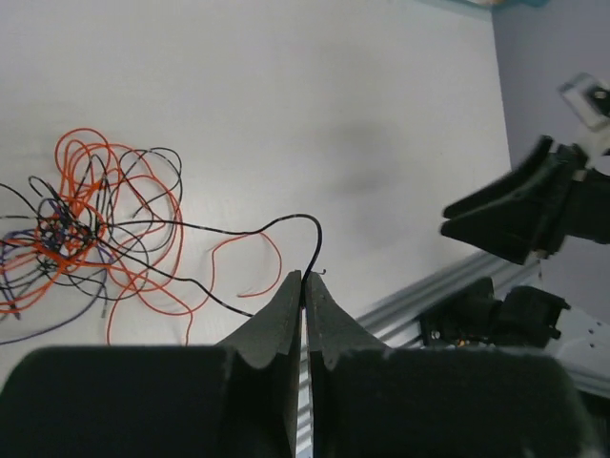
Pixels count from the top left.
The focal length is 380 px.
[request] How do point (85, 215) and point (300, 243) compare, which is closer to the camera?
[reply] point (85, 215)
[request] Relative to the camera, is point (270, 46) farther off than point (305, 374)?
[reply] Yes.
[request] distance point (300, 243) and point (560, 129)
[inches] Leave out the unit.
[reply] 23.9
